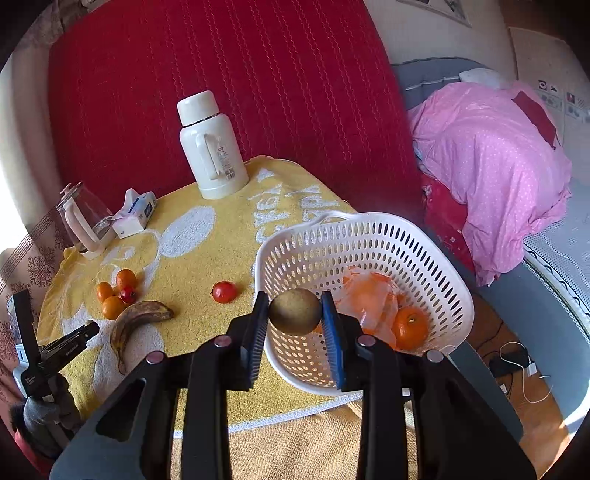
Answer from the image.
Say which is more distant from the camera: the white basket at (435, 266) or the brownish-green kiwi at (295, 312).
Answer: the white basket
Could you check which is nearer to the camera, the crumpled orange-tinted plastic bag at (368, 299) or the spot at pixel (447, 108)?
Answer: the crumpled orange-tinted plastic bag at (368, 299)
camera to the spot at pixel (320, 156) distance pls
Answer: 90.0 cm
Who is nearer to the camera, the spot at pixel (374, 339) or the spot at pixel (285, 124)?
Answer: the spot at pixel (374, 339)
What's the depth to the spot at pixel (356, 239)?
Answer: 23.9 cm
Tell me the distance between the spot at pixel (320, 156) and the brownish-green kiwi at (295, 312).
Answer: 89.2 cm
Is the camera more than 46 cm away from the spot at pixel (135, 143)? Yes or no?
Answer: yes
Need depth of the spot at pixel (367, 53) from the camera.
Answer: 75.1 cm
